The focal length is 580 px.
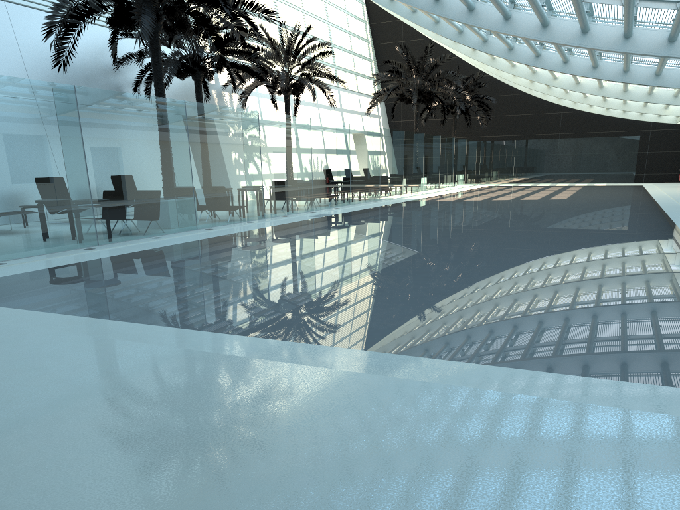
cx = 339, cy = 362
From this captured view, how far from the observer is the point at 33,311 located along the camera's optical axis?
5.82 metres

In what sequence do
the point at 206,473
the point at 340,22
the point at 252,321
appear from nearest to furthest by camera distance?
the point at 206,473
the point at 252,321
the point at 340,22

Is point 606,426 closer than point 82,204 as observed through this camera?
Yes

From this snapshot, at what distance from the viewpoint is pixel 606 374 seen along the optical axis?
3.81 m

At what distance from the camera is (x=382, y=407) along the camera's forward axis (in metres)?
3.25

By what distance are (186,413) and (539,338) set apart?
2867 mm

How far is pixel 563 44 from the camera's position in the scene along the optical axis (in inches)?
556

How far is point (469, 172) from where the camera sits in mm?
35458

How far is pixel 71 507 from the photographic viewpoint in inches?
92.3

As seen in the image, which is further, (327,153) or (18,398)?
(327,153)

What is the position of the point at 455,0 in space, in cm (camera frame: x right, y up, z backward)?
(296, 927, -1481)

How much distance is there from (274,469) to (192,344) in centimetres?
225

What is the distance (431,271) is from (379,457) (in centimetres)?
525

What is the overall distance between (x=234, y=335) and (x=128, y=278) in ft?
11.1

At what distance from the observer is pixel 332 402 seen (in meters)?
3.33

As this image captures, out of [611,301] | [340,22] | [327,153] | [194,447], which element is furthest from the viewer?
[340,22]

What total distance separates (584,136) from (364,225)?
2891 cm

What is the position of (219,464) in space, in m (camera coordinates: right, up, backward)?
(-0.55, -0.47, -2.66)

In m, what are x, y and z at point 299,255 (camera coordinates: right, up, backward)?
(-0.65, 1.71, -9.23)

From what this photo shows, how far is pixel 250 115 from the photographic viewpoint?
14221 mm

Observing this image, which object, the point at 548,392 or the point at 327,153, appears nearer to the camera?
the point at 548,392

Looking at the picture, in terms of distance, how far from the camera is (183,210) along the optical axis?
1244cm

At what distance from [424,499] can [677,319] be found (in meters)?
3.91
